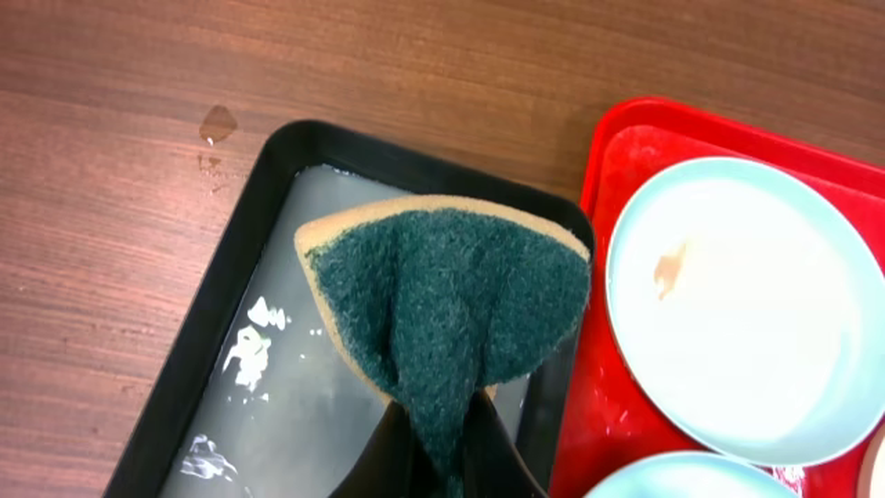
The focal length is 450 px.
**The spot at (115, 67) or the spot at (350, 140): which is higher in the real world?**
the spot at (350, 140)

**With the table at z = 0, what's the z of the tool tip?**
6 in

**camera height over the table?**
10 in

